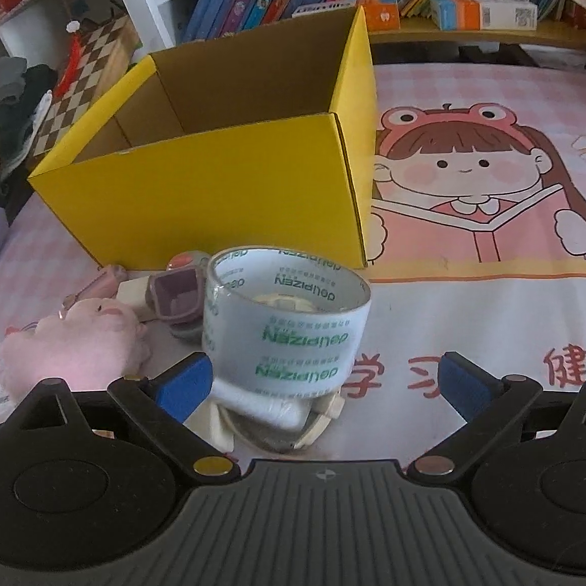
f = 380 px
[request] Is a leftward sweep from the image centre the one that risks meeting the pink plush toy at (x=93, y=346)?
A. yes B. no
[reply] A.
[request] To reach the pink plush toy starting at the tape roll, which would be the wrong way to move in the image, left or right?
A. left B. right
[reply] B.
